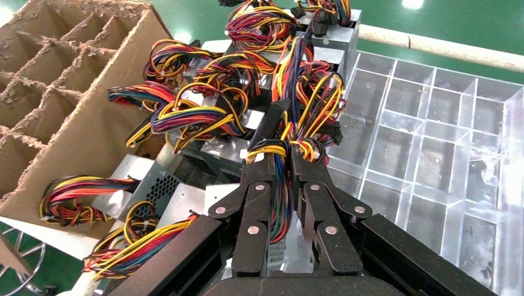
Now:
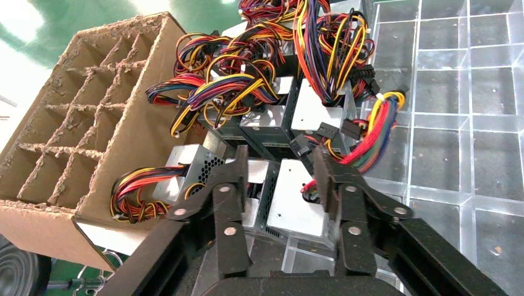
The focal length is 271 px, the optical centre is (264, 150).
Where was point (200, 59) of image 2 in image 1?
[174, 65]
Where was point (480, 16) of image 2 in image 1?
[441, 89]
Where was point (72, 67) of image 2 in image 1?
[25, 30]
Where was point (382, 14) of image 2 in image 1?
[361, 62]
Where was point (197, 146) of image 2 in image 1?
[152, 162]
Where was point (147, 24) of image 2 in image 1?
[125, 9]
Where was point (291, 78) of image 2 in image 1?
[262, 114]
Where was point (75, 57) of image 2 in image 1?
[32, 19]
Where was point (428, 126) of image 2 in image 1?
[377, 182]
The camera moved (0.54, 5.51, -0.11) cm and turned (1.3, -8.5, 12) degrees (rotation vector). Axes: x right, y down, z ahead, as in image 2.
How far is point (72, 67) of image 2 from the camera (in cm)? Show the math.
Same point in image 1: (25, 30)
Lens distortion: small
Corrected for the turn = (25, 30) rotated by (-1.3, 8.5, -12) degrees = (74, 92)
Disparity in y = 92 - 67 = 25 px
Pixels from centre = 92 - 150 = -58 px
Depth = (focal length * move down - pixels from centre * move ahead) / disparity = (271 * 5.51 - (-58) * (-0.11)) / 25 = (1493.21 - 6.38) / 25 = 1486.83 / 25 = 59.5 cm
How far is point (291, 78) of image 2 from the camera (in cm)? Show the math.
Same point in image 1: (262, 114)
Lens distortion: small
Corrected for the turn = (262, 114) rotated by (-1.3, 8.5, -12) degrees = (295, 117)
Disparity in y = 117 - 78 = 39 px
Pixels from centre = 117 - 150 = -33 px
Depth = (focal length * move down - pixels from centre * move ahead) / disparity = (271 * 5.51 - (-33) * (-0.11)) / 39 = (1493.21 - 3.63) / 39 = 1489.58 / 39 = 38.2 cm
